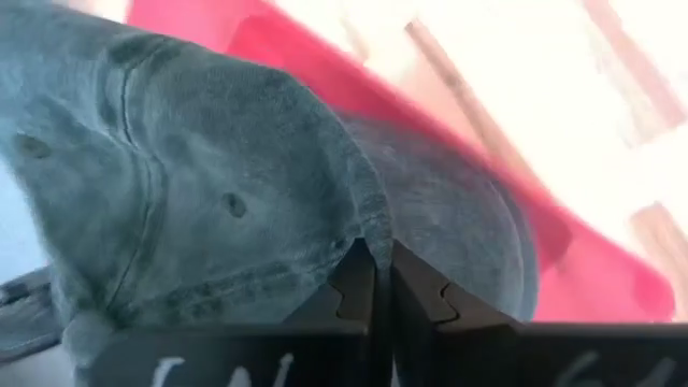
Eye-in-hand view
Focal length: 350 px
[INFO] the point at x=526, y=90 z distance from camera (inches): 7.2
[INFO] depth at the pink bin at x=602, y=268 (inches): 7.7
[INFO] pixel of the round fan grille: Not visible.
